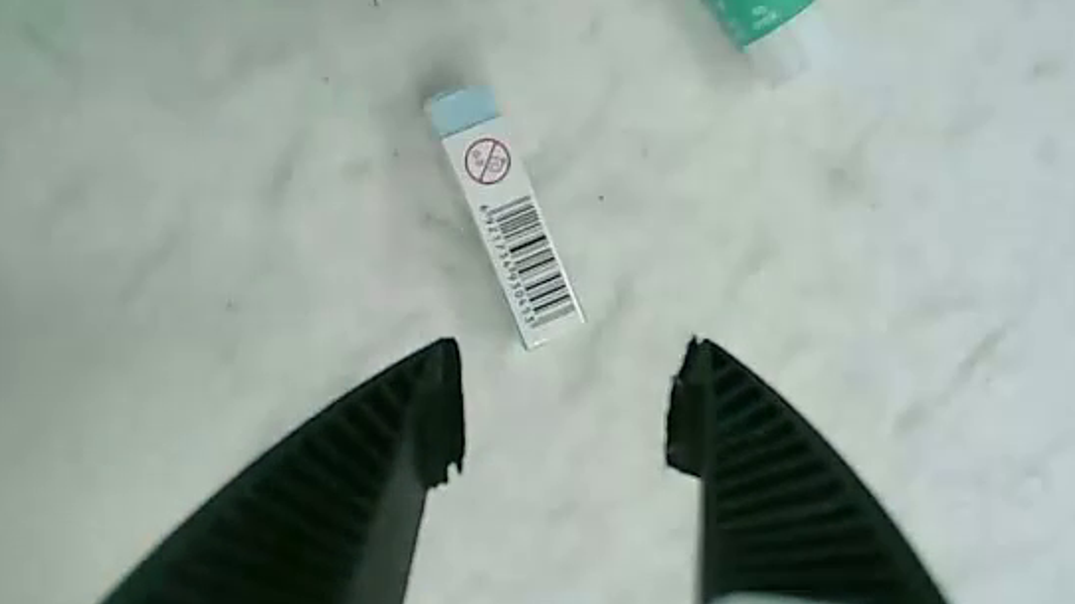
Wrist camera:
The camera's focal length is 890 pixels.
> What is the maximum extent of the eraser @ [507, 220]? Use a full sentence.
The object referred to as the eraser @ [507, 220] is roughly 0.059 m long.
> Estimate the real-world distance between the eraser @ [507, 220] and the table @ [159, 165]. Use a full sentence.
In the real scene, the eraser @ [507, 220] and the table @ [159, 165] are separated by 0.078 m, point to point.
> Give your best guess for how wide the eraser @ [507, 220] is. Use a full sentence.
In reality, the eraser @ [507, 220] is 0.015 m wide.
